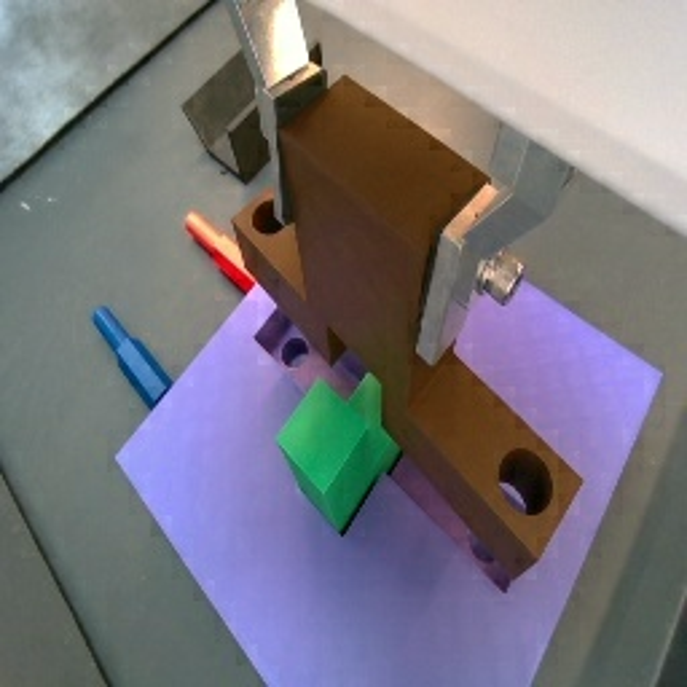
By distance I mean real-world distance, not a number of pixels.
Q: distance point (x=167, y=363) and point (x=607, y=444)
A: Straight line: 31.1 centimetres.
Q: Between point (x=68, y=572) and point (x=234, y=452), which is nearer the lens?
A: Point (x=234, y=452) is nearer the lens.
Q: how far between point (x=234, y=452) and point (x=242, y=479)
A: About 1.4 centimetres apart.
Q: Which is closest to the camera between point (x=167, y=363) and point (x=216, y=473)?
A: Pretty sure it's point (x=216, y=473).
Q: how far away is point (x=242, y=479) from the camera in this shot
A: 24.1 centimetres.
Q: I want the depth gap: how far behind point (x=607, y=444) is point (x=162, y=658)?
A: Point (x=162, y=658) is 3.5 centimetres farther back.
